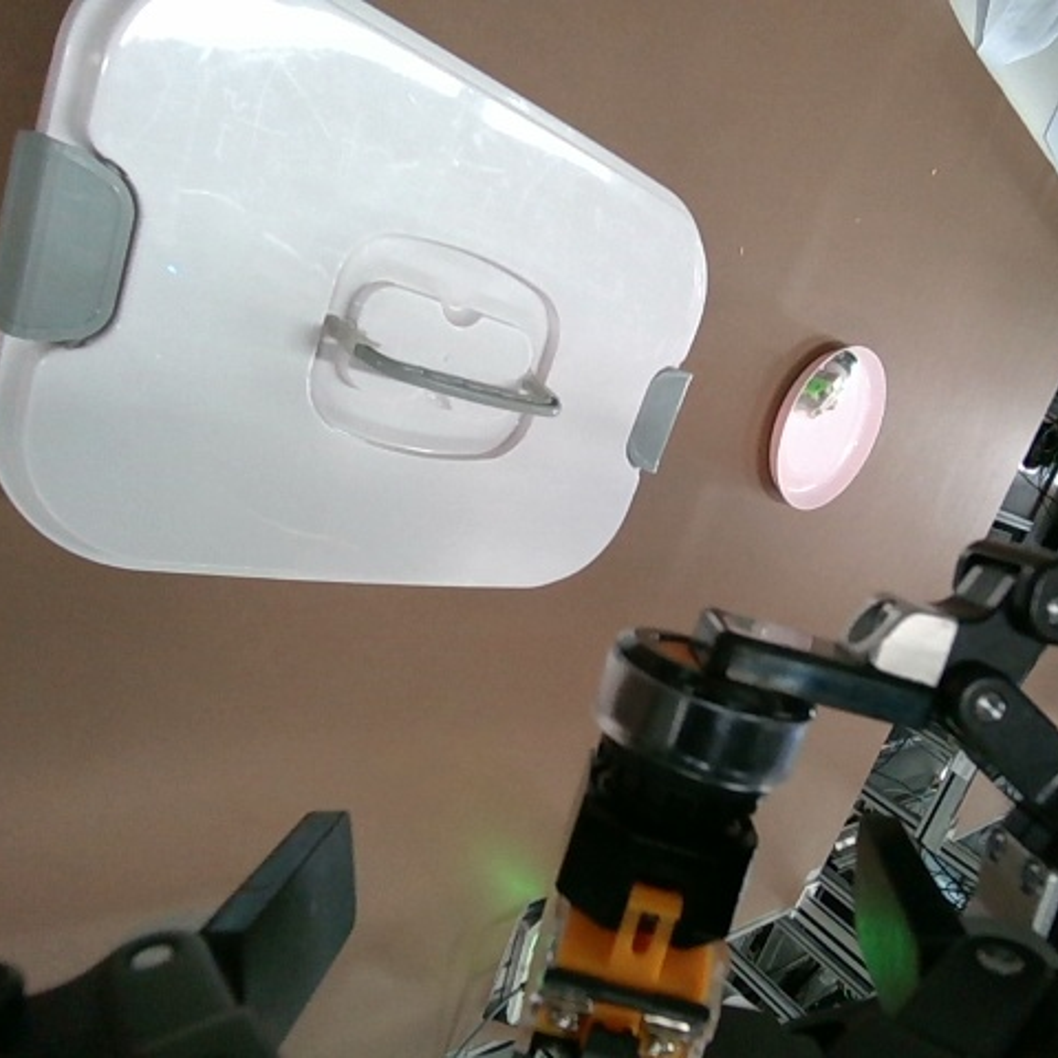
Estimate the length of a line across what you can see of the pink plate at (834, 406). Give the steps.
Actual size ≈ 17.7 cm
Opposite edges: (789, 501), (865, 350)
Apparent size = √((865 − 789)² + (501 − 350)²) = 169 px
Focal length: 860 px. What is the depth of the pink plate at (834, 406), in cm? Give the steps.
Depth = focal length × actual size ÷ apparent size = 860 × 17.7 ÷ 169 = 90.1 cm
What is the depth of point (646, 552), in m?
0.808
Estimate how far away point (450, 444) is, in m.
0.421
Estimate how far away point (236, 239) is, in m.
0.316
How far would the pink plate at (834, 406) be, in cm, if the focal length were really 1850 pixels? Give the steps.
Depth = focal length × actual size ÷ apparent size = 1850 × 17.7 ÷ 169 = 193.8 cm
